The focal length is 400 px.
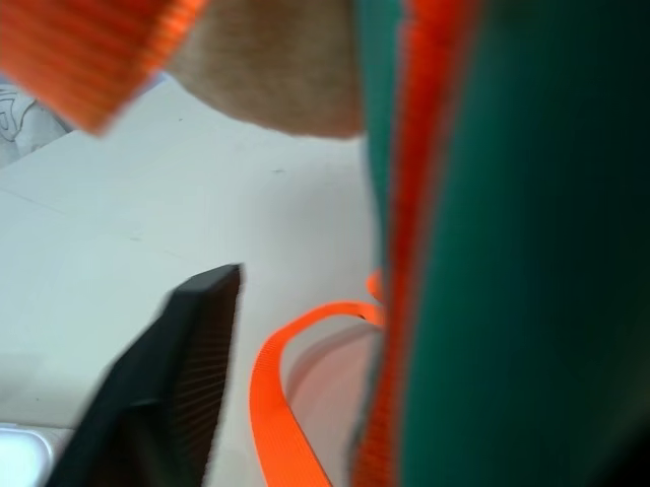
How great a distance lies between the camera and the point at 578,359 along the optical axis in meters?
0.059

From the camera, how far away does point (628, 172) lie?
0.048 meters

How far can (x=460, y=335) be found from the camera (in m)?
0.067

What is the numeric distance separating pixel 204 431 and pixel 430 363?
42mm

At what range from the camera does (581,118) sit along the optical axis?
5.0 cm

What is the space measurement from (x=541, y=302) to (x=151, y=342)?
2.46 inches

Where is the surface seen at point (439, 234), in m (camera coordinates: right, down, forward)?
(0.020, -0.001, 0.066)

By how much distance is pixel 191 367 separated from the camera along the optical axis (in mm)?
66

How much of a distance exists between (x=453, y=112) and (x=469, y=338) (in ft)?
0.119

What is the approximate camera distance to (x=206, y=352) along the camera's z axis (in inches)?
2.85

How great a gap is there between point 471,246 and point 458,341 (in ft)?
0.055

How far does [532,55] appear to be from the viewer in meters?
0.052

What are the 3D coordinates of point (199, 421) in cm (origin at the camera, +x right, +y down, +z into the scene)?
(-2.1, 3.1, 6.8)

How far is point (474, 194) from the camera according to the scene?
0.060 metres

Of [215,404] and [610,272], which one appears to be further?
[215,404]

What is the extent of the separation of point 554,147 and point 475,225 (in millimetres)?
15

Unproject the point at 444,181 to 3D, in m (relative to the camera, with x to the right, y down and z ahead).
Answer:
(0.020, -0.010, 0.063)

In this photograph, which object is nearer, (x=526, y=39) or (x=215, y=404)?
(x=526, y=39)

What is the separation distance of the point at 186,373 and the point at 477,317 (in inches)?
1.89

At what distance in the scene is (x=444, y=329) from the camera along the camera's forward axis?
0.226 feet
